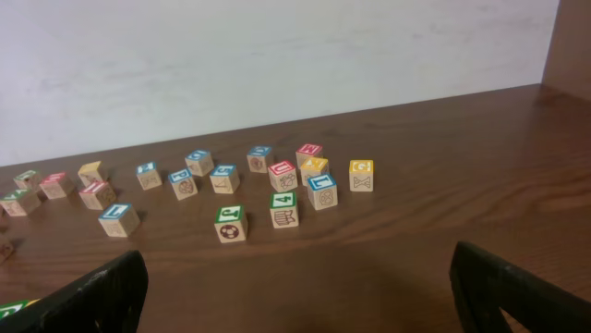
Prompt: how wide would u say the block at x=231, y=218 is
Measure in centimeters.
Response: 3.6 cm

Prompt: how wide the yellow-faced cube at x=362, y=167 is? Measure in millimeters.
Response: 29 mm

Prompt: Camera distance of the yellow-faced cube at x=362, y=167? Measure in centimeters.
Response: 38.7 cm

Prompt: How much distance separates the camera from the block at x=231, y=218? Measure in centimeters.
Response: 33.5 cm

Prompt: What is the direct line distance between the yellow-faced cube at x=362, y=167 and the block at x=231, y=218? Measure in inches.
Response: 6.9 in

